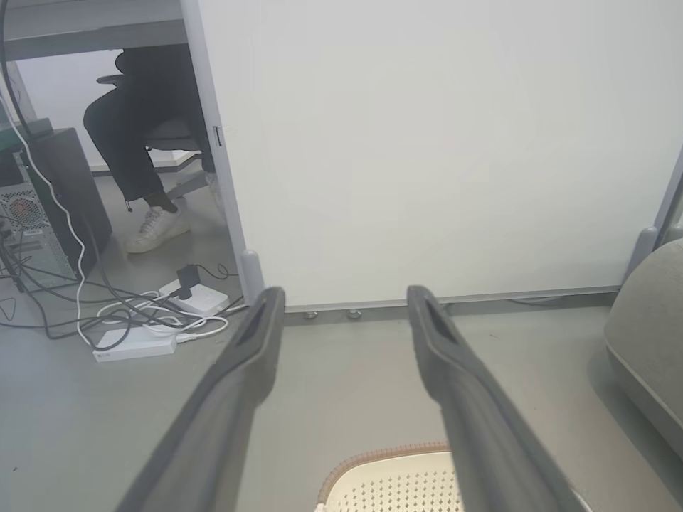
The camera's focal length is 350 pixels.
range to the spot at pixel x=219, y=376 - 0.078 meters
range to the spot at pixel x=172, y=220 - 1.415 meters
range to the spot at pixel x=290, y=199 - 0.699 meters
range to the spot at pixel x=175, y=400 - 0.705 meters
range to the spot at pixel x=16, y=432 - 0.659 meters
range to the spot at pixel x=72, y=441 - 0.635 meters
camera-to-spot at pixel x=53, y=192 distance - 1.040 meters
